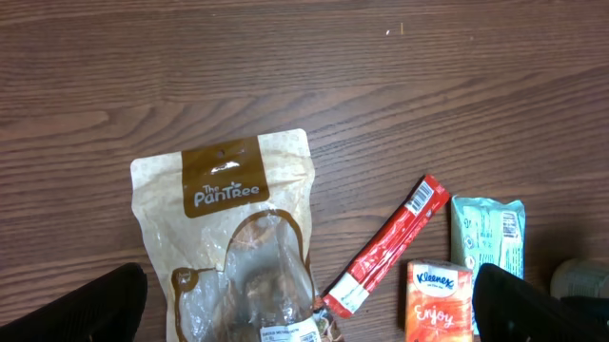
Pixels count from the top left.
As seen in the frame, should the orange Kleenex pack be carried up or down to reach the teal packet seen at x=487, y=236? -> Up.
Is the red stick packet seen at x=368, y=267 narrow enough to fit in a gripper that opens to 1 centimeter? -> No.
What should the robot do to move the orange Kleenex pack seen at x=441, y=290 to where the red stick packet seen at x=368, y=267 is? Give the distances along the camera's left/right, up/down and forward/back. -> 5.9 centimeters to the left / 1.4 centimeters up / 1.9 centimeters forward.
